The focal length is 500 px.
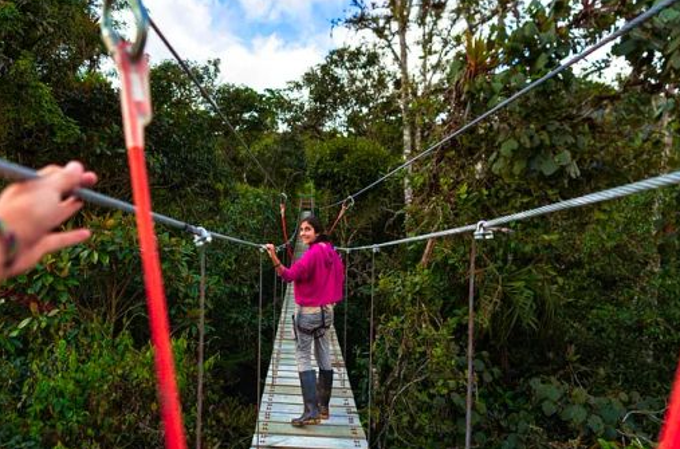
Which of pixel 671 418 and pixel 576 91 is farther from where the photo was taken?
pixel 576 91

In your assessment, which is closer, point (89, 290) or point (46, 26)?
point (89, 290)

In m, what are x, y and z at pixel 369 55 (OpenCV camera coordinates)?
(0.56, -3.32, 9.95)

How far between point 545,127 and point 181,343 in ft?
7.68

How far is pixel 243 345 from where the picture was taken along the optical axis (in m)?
5.07

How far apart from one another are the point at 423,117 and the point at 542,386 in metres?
2.00

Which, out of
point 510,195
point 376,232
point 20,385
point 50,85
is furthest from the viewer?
point 376,232

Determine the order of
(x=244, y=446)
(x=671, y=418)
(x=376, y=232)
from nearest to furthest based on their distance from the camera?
(x=671, y=418) < (x=244, y=446) < (x=376, y=232)

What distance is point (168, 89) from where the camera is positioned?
233 inches

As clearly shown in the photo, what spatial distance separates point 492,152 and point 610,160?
689mm

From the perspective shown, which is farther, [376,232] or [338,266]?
[376,232]

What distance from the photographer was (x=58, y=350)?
2531 millimetres

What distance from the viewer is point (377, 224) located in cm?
686

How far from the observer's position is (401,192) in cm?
700

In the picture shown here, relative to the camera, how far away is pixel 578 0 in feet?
8.21

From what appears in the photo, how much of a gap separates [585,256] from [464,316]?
4.58 ft

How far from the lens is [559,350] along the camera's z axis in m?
3.78

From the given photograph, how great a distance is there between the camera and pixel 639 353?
4470mm

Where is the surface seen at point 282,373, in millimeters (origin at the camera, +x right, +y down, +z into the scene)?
(-399, 1015, 3415)

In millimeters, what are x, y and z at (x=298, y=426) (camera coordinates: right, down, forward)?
(-218, 1040, 2583)

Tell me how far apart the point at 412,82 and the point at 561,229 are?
4.85 metres

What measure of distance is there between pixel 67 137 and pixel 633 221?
4935 millimetres

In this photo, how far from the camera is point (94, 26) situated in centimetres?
480
